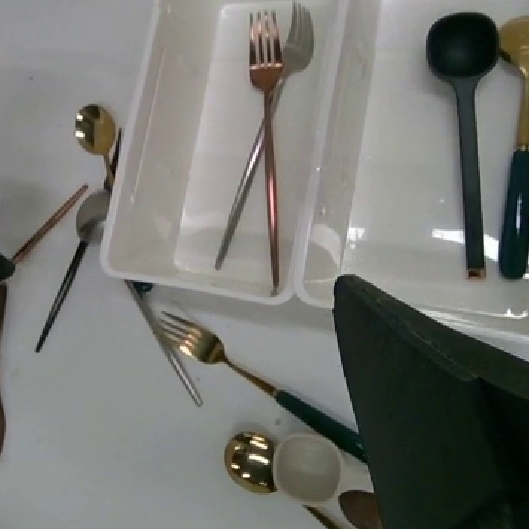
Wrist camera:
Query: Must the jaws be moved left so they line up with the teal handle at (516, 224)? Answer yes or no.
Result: no
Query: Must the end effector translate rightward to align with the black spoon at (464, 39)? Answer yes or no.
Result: yes
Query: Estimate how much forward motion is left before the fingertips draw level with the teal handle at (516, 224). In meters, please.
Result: 0.150 m
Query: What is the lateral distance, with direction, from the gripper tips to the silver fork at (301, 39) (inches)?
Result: right: 4.0 in
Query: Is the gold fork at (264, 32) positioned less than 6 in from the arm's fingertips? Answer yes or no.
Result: no
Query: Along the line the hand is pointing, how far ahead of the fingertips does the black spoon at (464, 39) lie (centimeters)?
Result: 25.8 cm
